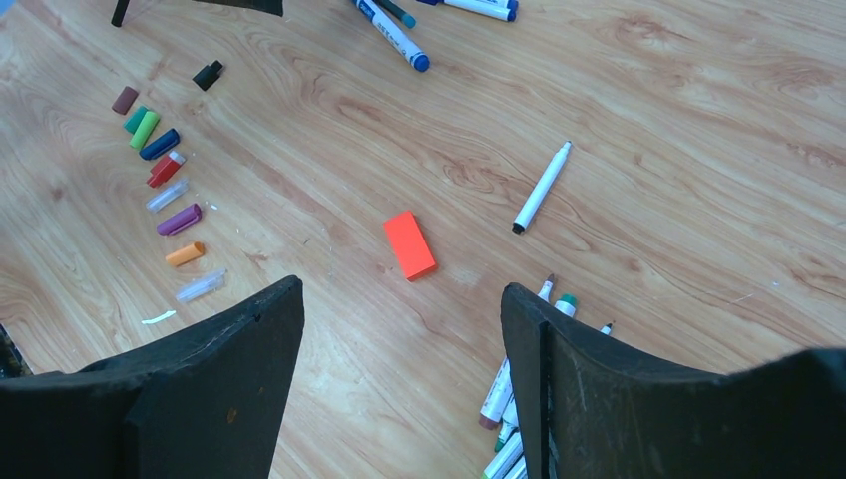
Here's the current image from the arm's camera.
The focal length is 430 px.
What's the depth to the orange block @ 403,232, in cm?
The camera is 32.7 cm from the orange block @ 403,232.
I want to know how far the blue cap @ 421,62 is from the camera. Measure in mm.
I'd say 382 mm.
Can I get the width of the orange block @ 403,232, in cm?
roughly 2.4 cm
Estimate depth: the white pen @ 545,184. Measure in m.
About 0.321 m.
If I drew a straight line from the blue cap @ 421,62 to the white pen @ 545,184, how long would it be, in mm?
They're about 161 mm apart.
